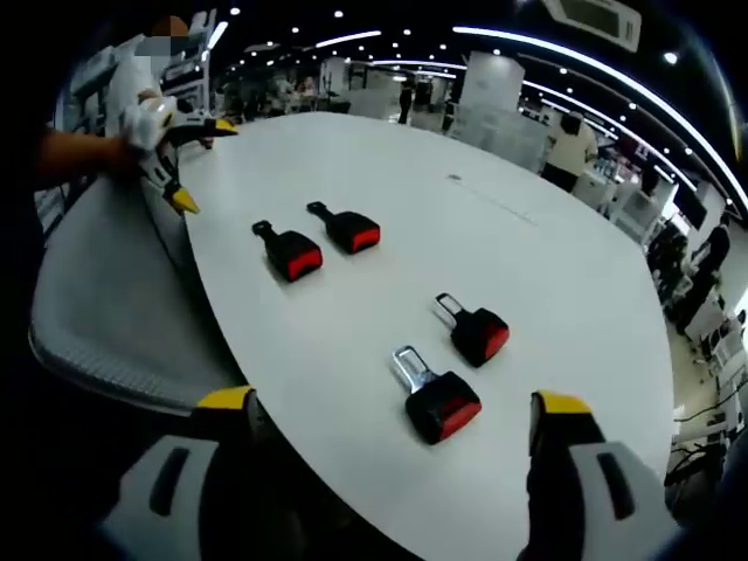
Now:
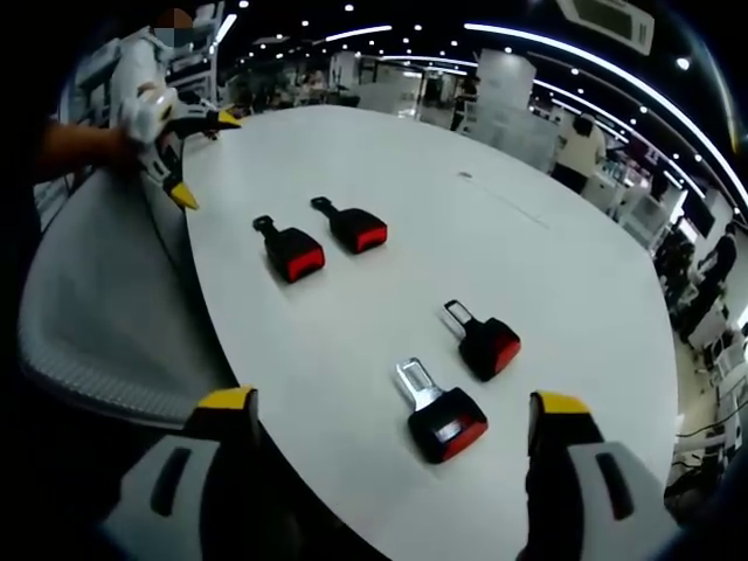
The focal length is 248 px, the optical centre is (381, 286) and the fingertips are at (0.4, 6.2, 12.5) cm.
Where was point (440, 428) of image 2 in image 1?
[436, 409]
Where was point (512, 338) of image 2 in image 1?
[501, 326]
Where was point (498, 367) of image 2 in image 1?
[489, 353]
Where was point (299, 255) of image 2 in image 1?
[298, 256]
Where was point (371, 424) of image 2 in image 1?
[369, 410]
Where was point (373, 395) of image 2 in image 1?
[370, 382]
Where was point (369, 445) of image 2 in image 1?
[369, 430]
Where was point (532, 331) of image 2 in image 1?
[522, 324]
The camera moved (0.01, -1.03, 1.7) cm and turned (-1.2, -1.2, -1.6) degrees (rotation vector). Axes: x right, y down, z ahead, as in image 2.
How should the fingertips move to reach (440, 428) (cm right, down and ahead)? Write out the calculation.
Same point in image 1: (436, 409)
Lens distortion: too large to triangulate
Depth ≈ 14.8 cm
Right of the camera ≈ 4.1 cm
Down from the camera ≈ 9.9 cm
Offset = (right, down, depth) - fingertips = (4.1, 9.9, 14.8) - (0.4, 6.2, 12.5) = (3.7, 3.7, 2.3) cm
Is that point where the fingertips would close? no
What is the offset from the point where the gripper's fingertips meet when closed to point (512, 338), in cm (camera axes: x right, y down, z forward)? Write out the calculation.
Same point in image 1: (501, 326)
Lens distortion: too large to triangulate
Depth ≈ 20.1 cm
Right of the camera ≈ 12.0 cm
Down from the camera ≈ 4.8 cm
Offset = (right, down, depth) - fingertips = (12.0, 4.8, 20.1) - (0.4, 6.2, 12.5) = (11.6, -1.4, 7.6) cm
Is that point where the fingertips would close? no
